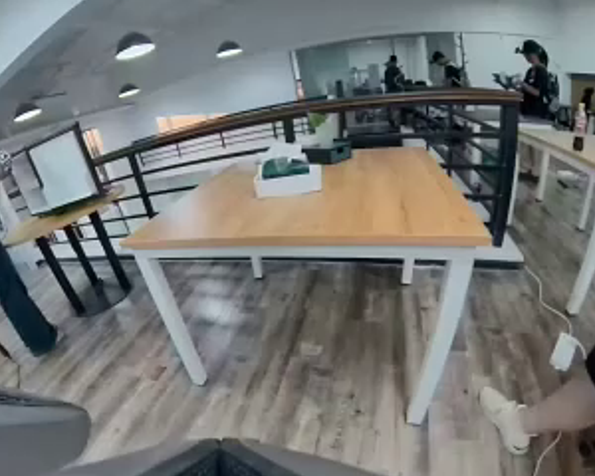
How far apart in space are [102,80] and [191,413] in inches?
258.76

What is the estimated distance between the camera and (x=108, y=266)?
2.337m

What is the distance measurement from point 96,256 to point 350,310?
2477mm

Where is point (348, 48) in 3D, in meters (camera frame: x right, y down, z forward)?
(1.184, -4.014, 6.128)

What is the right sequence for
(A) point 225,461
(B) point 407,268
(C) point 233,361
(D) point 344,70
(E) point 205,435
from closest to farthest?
(A) point 225,461, (E) point 205,435, (C) point 233,361, (B) point 407,268, (D) point 344,70

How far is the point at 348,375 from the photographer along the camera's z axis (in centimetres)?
117.2

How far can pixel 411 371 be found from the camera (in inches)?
45.82

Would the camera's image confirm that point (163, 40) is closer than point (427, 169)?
No

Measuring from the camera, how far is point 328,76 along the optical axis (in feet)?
21.302

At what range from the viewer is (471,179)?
264.0cm

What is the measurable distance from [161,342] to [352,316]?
40.83 inches

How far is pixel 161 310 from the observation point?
97.7 centimetres

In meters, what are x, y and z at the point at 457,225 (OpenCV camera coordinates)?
(0.355, -0.036, 0.660)

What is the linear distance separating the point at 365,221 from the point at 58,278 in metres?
2.000

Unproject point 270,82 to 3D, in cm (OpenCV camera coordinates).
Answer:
(-47.2, -339.1, 631.9)

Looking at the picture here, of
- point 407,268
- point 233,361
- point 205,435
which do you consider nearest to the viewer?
point 205,435

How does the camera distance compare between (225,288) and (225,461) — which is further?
(225,288)

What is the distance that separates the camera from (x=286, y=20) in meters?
5.746

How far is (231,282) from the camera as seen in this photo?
1.901 m

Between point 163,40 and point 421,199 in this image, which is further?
point 163,40

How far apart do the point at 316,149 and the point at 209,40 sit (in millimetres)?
6020

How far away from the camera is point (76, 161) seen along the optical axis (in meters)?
1.365

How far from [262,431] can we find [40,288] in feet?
8.944
